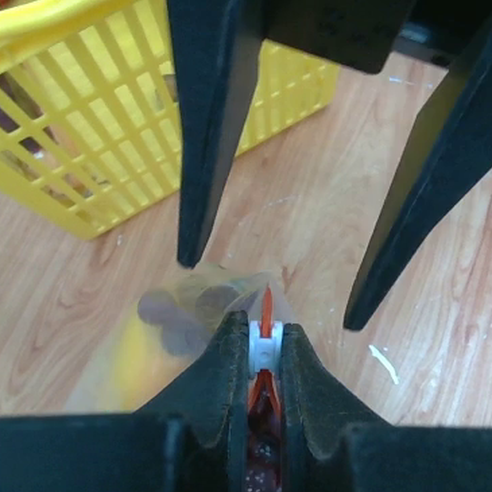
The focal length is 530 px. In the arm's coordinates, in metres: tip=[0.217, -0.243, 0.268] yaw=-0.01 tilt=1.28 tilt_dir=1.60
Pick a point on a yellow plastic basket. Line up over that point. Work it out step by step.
Yellow plastic basket: pixel (85, 43)
Where the gripper would land: (315, 426)
Gap right in the image ≈ -0.103 m
Gap up in the image ≈ 0.162 m
Image right, in the arm's axes = (cos(yaw), sin(yaw)) = (cos(-0.01), sin(-0.01)) = (1.000, -0.010)
Image up, in the arm's axes = (-sin(yaw), cos(yaw)) = (0.010, 1.000)
Move = gap right × image right + gap up × image up = -0.103 × (1.000, -0.010) + 0.162 × (0.010, 1.000) = (-0.101, 0.163) m
Goal = tip + move = (0.217, -0.243) + (-0.101, 0.163) = (0.116, -0.080) m
Distance to move = √((-0.101)² + 0.163²) = 0.192 m
Lined up before moving (within 0.02 m)? 0.192 ≥ 0.02, so no
